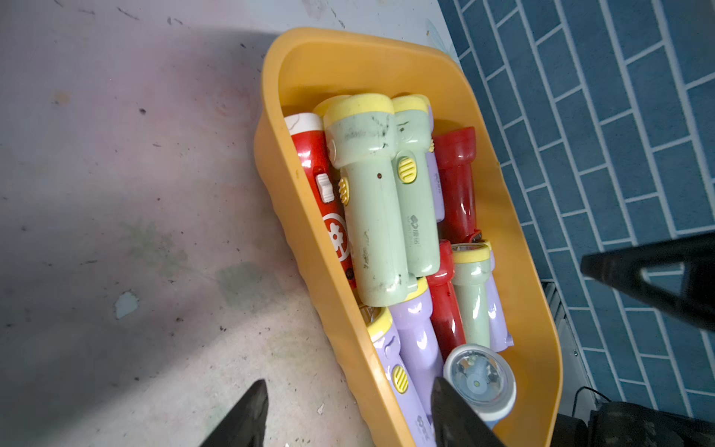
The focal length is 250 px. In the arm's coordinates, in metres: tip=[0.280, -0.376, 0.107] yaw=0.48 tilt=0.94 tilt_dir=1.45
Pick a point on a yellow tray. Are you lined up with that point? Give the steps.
Yellow tray: at (318, 64)
Where the gripper would land if lowered straight down: (264, 351)
Offset right in the picture ≈ -0.001 m
Offset up in the picture ≈ 0.167 m
Picture right, in the arm's axes = (cos(yaw), sin(yaw)) = (cos(0.48), sin(0.48)) = (0.887, 0.462)
Picture up, in the arm's axes = (-sin(yaw), cos(yaw)) = (-0.462, 0.887)
Move = offset right · picture right + offset up · picture up = -0.001 · (0.887, 0.462) + 0.167 · (-0.462, 0.887) = (-0.078, 0.148) m
New position = tip + move = (0.280, -0.376) + (-0.078, 0.148) = (0.202, -0.228) m
Distance to move = √((-0.078)² + 0.148²) = 0.167 m
Lined up (within 0.02 m)? 0.167 ≥ 0.02, so no
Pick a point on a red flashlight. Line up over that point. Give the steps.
Red flashlight: at (304, 124)
Where the gripper would land if lowered straight down: (264, 351)
Offset right in the picture ≈ -0.004 m
Offset up in the picture ≈ 0.131 m
Picture right, in the arm's axes = (cos(yaw), sin(yaw)) = (cos(0.48), sin(0.48)) = (0.887, 0.462)
Picture up, in the arm's axes = (-sin(yaw), cos(yaw)) = (-0.462, 0.887)
Move = offset right · picture right + offset up · picture up = -0.004 · (0.887, 0.462) + 0.131 · (-0.462, 0.887) = (-0.064, 0.114) m
New position = tip + move = (0.280, -0.376) + (-0.064, 0.114) = (0.216, -0.262) m
Distance to move = √((-0.064)² + 0.114²) = 0.131 m
Lined up to begin with (within 0.02 m)? 0.131 ≥ 0.02, so no
